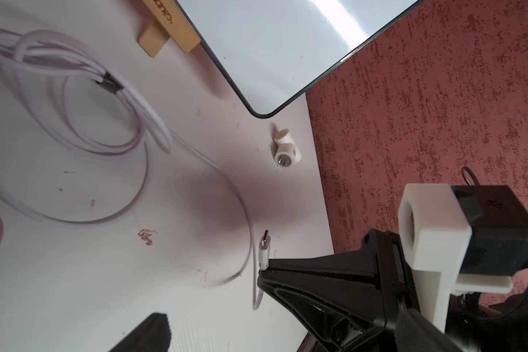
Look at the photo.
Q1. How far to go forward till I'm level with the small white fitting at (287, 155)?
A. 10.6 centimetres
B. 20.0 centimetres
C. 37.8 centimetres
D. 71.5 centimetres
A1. C

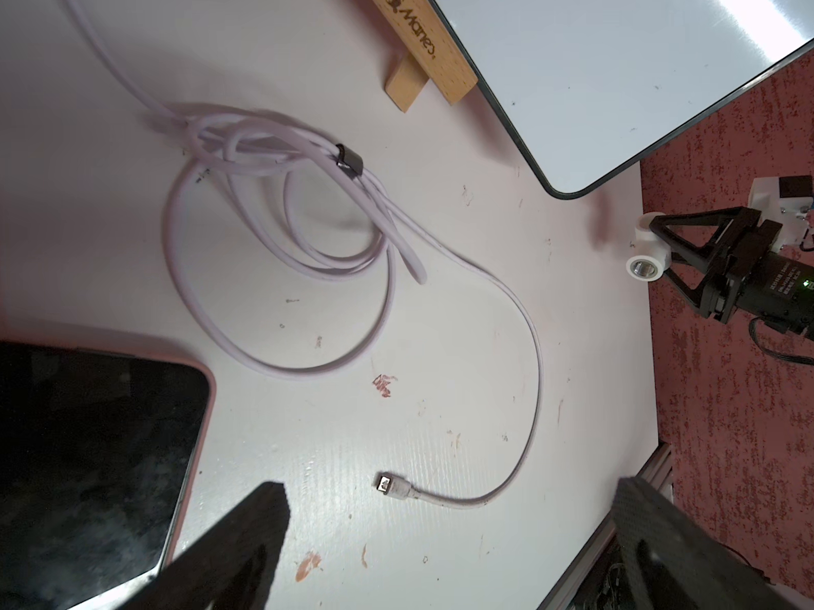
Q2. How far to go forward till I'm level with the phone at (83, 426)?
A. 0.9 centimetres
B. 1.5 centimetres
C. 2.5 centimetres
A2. C

